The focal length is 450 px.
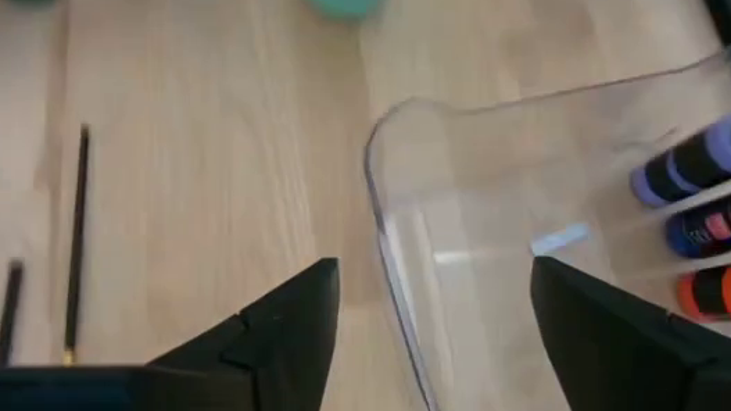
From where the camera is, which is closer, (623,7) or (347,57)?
(347,57)

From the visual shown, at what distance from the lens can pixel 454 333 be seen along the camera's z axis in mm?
267

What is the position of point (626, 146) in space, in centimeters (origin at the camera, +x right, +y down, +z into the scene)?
(19.0, -4.3, 31.7)

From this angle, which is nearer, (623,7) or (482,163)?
(482,163)

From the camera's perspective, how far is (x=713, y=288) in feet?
0.806

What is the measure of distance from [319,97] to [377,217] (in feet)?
0.297

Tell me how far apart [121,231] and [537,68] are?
300mm

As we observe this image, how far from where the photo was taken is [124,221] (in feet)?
0.882

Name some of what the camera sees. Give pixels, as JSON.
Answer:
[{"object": "clear rectangular plastic tub", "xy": [522, 272]}]

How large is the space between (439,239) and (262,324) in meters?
0.220

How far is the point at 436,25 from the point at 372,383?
0.821 feet

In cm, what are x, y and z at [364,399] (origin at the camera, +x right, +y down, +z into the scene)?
(0.0, 10.7, 25.2)

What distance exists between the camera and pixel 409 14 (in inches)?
13.02

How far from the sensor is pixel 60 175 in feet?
0.893

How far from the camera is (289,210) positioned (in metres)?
0.280

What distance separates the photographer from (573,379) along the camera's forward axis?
85mm

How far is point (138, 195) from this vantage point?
0.274m

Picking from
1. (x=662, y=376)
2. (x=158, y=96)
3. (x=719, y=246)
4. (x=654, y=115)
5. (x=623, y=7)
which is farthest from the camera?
(x=623, y=7)
